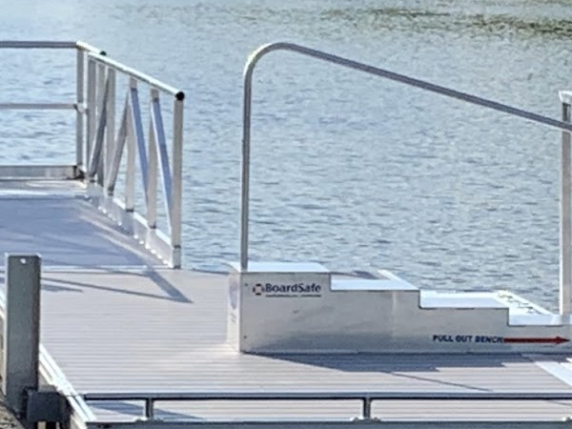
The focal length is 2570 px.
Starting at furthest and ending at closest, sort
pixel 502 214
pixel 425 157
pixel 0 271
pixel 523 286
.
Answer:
pixel 425 157
pixel 502 214
pixel 523 286
pixel 0 271

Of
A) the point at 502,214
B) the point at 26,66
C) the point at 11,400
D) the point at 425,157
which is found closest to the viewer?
the point at 11,400

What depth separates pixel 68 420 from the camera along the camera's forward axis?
11677mm

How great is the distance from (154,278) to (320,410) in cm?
339

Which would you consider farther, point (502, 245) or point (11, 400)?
point (502, 245)

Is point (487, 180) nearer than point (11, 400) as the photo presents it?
No

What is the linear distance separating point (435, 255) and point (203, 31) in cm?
2911

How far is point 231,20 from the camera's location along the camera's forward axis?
52667mm

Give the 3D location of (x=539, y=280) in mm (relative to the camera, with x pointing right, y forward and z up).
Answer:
(1913, 19347, -501)

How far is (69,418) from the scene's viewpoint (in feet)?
38.2

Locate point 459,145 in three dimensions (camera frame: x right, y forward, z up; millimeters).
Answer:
(1960, 29020, 783)

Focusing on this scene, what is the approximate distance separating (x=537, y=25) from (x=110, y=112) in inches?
1368

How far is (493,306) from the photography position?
13.3 m

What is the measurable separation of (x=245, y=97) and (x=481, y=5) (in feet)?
151

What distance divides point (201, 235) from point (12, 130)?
841 centimetres

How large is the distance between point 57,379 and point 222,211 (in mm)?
11283

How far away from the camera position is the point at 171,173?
15.4m

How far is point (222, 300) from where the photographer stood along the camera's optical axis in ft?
47.0

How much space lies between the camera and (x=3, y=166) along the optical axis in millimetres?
19318

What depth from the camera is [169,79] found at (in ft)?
126

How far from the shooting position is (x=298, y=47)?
12997 mm

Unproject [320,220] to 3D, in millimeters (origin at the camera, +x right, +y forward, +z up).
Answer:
(308, 22725, -55)

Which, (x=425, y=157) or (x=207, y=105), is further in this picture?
(x=207, y=105)
